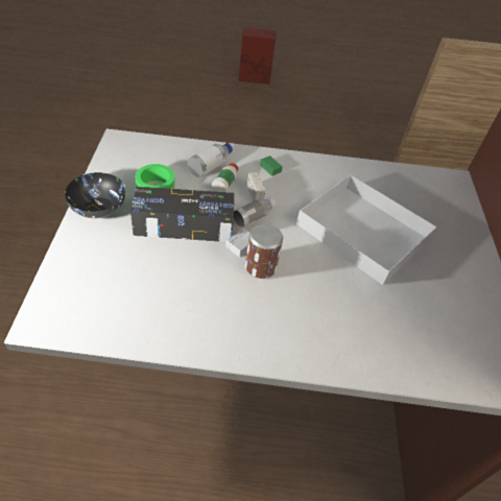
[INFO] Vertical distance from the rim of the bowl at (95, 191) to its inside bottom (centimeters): 5.2
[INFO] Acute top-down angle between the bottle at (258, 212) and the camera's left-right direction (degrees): 38
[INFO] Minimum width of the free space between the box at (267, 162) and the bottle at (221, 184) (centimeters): 7.9
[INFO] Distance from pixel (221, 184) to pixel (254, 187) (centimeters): 8.5
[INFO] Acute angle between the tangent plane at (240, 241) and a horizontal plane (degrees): 1
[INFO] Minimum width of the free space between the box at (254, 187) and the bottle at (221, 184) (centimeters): 3.6
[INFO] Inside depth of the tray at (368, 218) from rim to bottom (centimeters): 4.6
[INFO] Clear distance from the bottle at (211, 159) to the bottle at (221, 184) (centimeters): 2.0
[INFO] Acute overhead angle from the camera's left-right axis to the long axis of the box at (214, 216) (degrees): 0
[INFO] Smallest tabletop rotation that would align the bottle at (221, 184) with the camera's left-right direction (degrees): 67
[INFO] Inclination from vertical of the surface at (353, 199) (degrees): 89
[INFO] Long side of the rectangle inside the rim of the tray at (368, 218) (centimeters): 25.7
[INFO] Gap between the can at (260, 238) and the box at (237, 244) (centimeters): 1.7
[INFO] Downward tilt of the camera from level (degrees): 48
